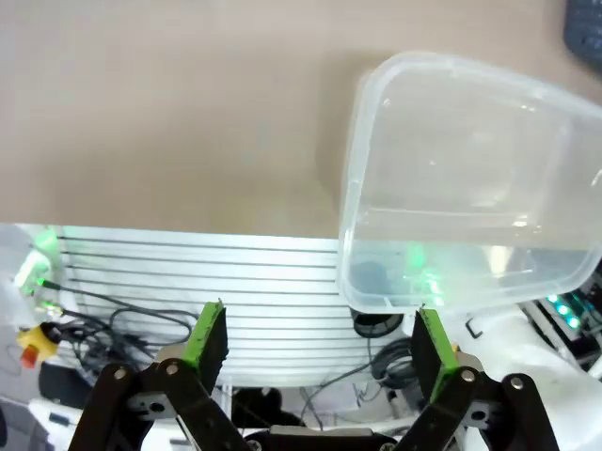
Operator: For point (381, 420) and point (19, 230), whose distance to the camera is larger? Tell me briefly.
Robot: My answer is point (381, 420).
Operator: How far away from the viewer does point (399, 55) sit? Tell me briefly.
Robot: Estimated at 0.266 m.
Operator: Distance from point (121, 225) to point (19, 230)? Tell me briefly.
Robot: Roughly 0.322 m in a straight line.
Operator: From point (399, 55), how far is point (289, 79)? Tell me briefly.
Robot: Straight line: 0.100 m.
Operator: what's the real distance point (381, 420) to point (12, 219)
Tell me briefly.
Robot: Roughly 0.827 m in a straight line.
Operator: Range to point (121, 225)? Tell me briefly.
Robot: It's roughly 0.326 m from the lens.
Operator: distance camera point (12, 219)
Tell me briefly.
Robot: Close to 0.301 m.
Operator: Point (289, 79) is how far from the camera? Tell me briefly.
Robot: 0.274 m, roughly.
